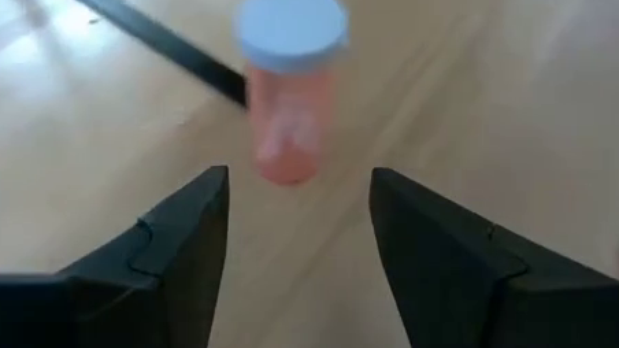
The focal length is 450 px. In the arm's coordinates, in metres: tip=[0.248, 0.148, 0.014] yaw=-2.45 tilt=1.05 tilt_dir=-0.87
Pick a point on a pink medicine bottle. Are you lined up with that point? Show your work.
Pink medicine bottle: at (289, 21)
Going straight down, the gripper lands at: (303, 239)
Error right in the picture ≈ -0.005 m
Error up in the picture ≈ 0.027 m
Picture right, in the arm's axes = (cos(yaw), sin(yaw)) = (cos(-2.45), sin(-2.45)) = (-0.770, -0.638)
Picture up, in the arm's axes = (-sin(yaw), cos(yaw)) = (0.638, -0.770)
Move = error right × picture right + error up × picture up = -0.005 × (-0.770, -0.638) + 0.027 × (0.638, -0.770) = (0.021, -0.018) m
Target = tip + move = (0.248, 0.148) + (0.021, -0.018) = (0.269, 0.130) m
Distance to move = √(0.021² + (-0.018)²) = 0.028 m
Lined up (within 0.02 m)? 0.028 ≥ 0.02, so no
